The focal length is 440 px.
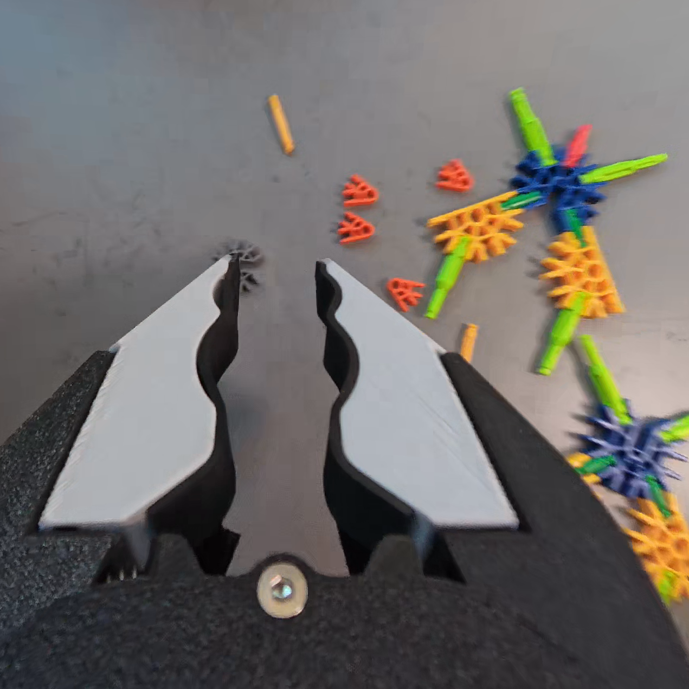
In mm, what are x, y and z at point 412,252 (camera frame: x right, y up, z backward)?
(27, 40, -189)

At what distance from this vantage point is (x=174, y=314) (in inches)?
3.99

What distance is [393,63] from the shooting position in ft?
0.63

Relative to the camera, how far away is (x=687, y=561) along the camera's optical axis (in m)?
0.20

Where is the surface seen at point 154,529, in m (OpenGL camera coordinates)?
(-0.028, -0.027, -0.063)

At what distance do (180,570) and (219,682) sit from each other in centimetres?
1.5

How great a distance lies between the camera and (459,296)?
192 millimetres

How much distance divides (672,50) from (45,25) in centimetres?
28.3

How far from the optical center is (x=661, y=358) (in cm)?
20.3

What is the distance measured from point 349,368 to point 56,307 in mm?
141

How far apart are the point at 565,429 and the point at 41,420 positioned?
188 mm

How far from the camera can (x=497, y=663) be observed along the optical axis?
5.2 cm

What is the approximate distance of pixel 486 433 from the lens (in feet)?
0.27

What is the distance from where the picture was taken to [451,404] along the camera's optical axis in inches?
3.45

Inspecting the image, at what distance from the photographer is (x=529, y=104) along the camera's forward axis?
0.20 m

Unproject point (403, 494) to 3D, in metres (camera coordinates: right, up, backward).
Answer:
(0.008, -0.022, -0.071)

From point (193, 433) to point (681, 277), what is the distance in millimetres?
216

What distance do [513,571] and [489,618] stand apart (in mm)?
11
